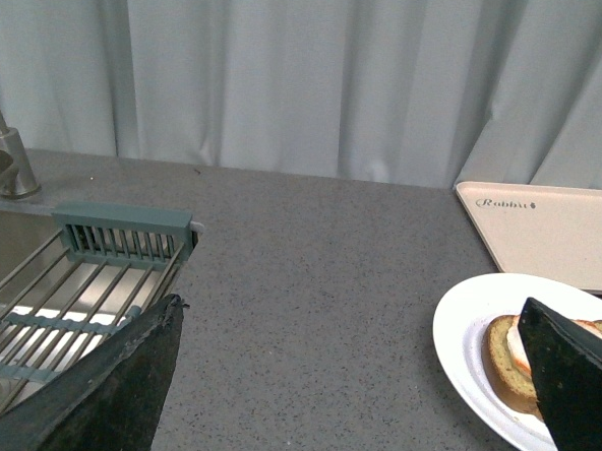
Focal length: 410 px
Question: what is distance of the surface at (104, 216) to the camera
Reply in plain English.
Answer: The camera sees the surface at (104, 216) at a depth of 21.5 in.

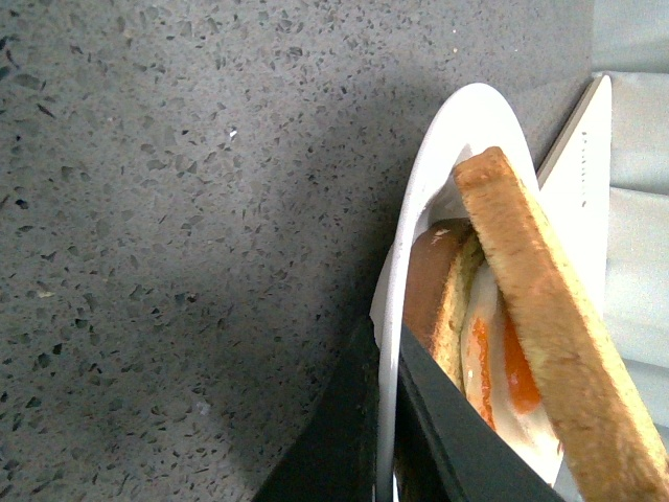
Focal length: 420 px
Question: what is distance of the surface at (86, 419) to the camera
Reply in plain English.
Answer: The camera sees the surface at (86, 419) at a depth of 3.2 in.

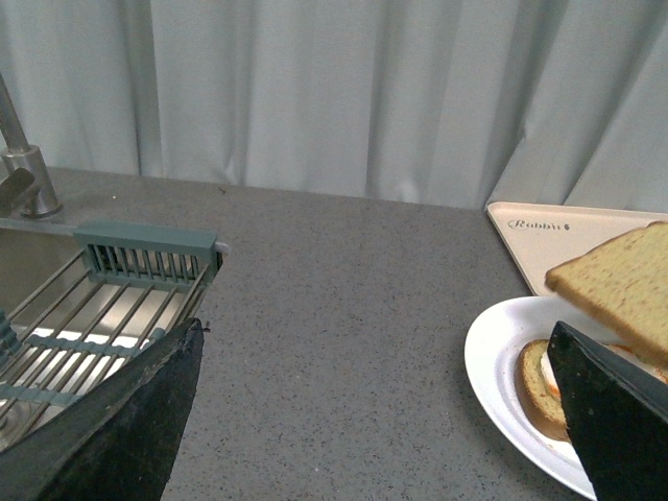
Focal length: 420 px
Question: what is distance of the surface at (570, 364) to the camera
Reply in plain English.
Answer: The camera sees the surface at (570, 364) at a depth of 3.5 in.

